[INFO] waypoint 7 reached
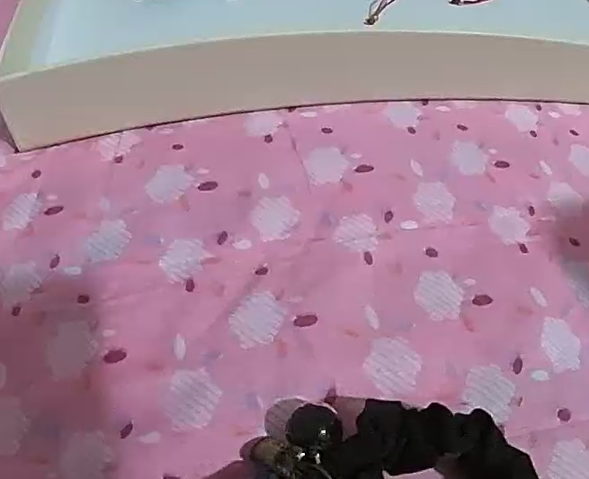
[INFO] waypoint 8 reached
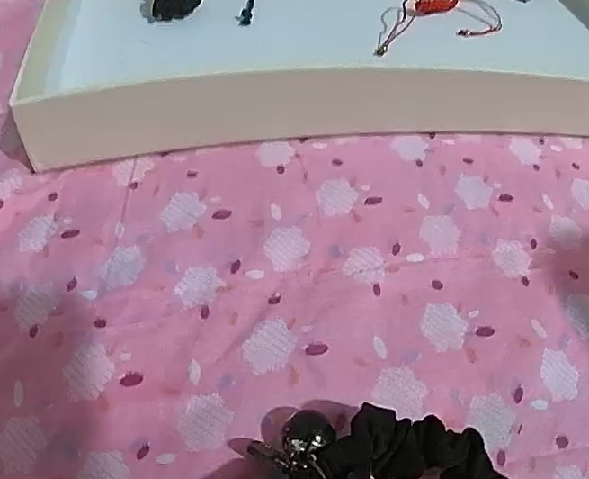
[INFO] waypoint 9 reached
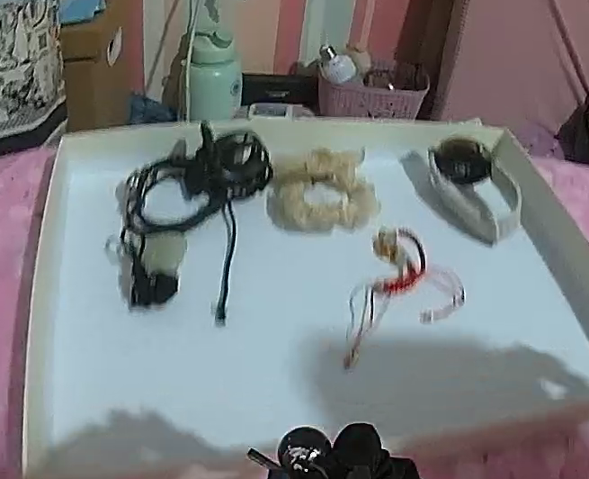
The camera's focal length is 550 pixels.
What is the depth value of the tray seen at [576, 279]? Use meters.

0.327 m

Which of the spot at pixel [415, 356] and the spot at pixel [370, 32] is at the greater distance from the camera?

The spot at pixel [370, 32]

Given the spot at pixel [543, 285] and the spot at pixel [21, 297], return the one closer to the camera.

The spot at pixel [21, 297]

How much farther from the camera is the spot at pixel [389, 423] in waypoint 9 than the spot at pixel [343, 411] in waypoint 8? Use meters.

0.112 m

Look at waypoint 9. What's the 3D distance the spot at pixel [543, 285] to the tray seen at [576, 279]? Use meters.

0.023 m

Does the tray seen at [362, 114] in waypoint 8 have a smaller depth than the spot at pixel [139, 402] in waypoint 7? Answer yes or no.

No

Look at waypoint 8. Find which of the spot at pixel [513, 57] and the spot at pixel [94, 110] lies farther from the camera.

The spot at pixel [513, 57]

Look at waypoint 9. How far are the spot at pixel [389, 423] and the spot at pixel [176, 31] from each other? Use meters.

0.873 m

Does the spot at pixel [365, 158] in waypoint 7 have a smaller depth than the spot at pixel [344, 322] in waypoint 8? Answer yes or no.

No

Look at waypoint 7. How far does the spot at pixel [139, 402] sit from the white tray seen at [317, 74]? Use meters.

0.124 m

